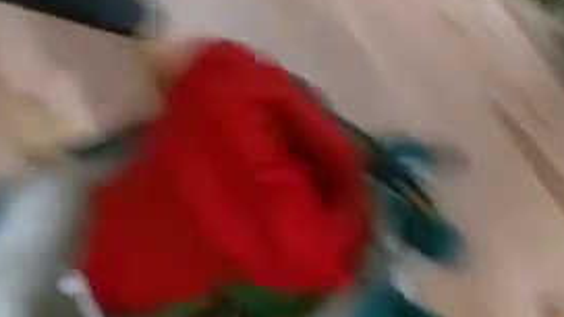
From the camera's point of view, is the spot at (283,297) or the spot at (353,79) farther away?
The spot at (353,79).
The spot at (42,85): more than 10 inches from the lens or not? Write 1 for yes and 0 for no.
1
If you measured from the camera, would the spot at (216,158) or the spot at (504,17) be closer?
The spot at (216,158).
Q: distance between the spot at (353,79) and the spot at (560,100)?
5.0 inches.
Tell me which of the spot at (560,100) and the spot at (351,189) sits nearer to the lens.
The spot at (351,189).
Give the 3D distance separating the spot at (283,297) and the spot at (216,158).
2.3 inches.
